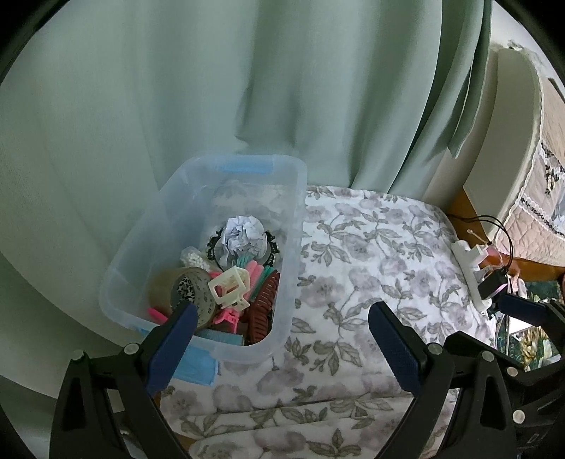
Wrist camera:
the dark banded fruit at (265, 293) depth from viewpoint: dark banded fruit not found
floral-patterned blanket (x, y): (371, 247)
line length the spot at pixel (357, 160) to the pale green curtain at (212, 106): 342 millimetres
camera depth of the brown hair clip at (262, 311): 276 millimetres
